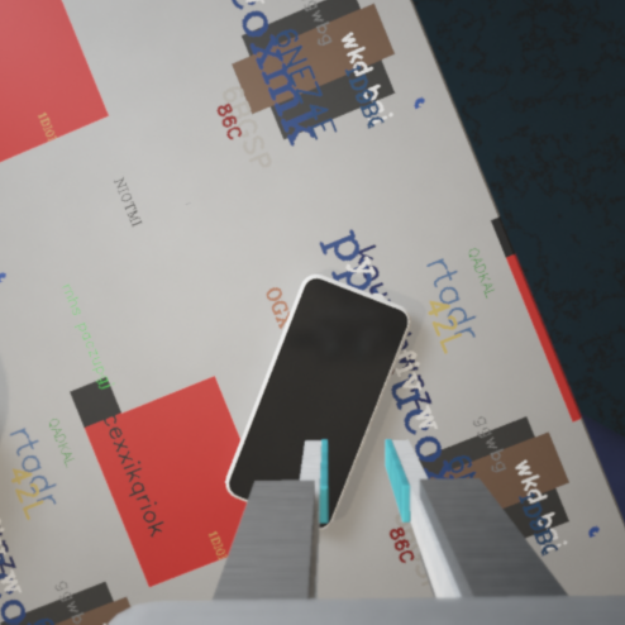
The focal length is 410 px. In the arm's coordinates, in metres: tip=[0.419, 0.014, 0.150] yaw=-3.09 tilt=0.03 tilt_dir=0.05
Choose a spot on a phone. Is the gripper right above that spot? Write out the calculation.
Phone: at (321, 387)
Spot straight below the gripper: (350, 386)
Offset right in the picture ~ -0.016 m
Offset up in the picture ~ -0.001 m
Picture right, in the arm's axes = (cos(yaw), sin(yaw)) = (cos(-3.09), sin(-3.09)) = (-0.999, -0.052)
Picture up, in the arm's axes = (-sin(yaw), cos(yaw)) = (0.052, -0.999)
Move = offset right * picture right + offset up * picture up = -0.016 * (-0.999, -0.052) + (-0.001) * (0.052, -0.999) = (0.016, 0.002) m
Goal = tip + move = (0.419, 0.014) + (0.016, 0.002) = (0.435, 0.016) m
Distance to move = sqrt(0.016**2 + 0.002**2) = 0.016 m
Lined up (within 0.02 m)? 0.016 < 0.02, so yes
